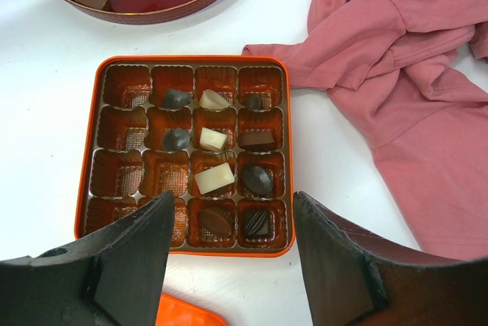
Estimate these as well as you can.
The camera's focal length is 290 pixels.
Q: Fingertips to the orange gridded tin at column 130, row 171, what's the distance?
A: 6.9 inches
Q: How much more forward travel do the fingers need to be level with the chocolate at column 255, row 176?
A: 3.5 inches
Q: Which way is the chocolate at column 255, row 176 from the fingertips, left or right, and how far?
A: right: 0.8 inches
